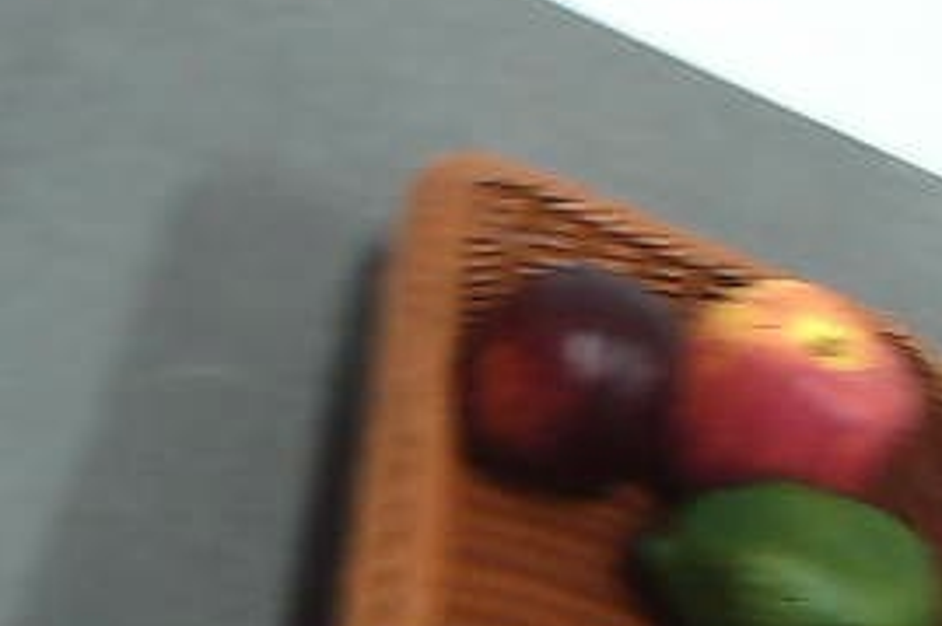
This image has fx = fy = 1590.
1. Would you mind estimating how wide the red apple at pixel (793, 389) is?
[A] 154 mm
[B] 71 mm
[C] 333 mm
[B] 71 mm
